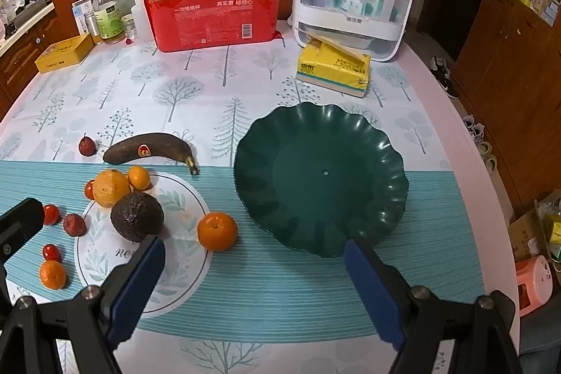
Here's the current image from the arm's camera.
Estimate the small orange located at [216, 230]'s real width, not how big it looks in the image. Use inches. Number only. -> 1.8
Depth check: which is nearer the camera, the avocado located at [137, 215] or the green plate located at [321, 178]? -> avocado
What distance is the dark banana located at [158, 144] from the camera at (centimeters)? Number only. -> 34.8
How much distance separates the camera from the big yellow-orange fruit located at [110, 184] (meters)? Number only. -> 0.290
